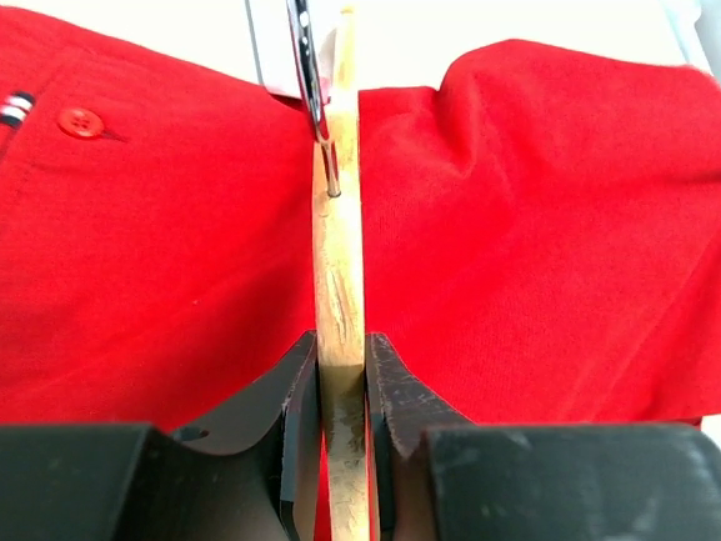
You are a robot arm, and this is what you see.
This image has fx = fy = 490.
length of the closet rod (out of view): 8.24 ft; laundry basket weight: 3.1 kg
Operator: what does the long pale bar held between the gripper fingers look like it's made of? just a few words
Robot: light varnished wood
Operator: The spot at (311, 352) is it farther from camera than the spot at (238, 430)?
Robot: yes
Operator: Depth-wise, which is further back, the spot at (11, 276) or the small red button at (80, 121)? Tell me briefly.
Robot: The more distant is the small red button at (80, 121).
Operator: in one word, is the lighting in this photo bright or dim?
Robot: bright
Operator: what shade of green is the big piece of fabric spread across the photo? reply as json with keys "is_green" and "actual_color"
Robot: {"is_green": false, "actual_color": "red"}
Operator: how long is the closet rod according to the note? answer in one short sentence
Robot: the closet rod is 8.24 ft long.
